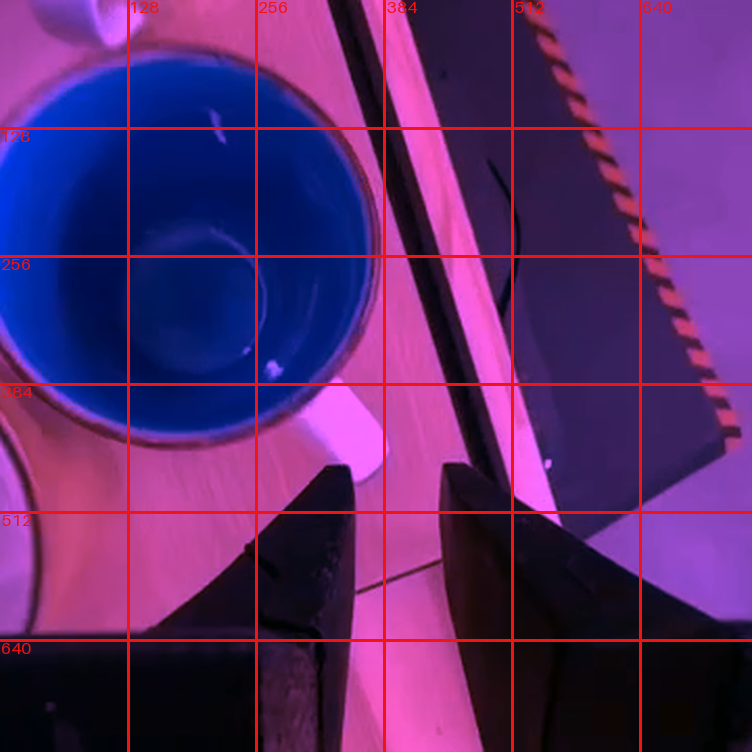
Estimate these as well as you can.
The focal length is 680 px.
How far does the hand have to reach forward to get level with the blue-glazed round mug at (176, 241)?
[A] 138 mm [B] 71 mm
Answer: A
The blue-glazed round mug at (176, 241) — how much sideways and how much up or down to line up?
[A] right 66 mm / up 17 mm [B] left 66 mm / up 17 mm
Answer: B
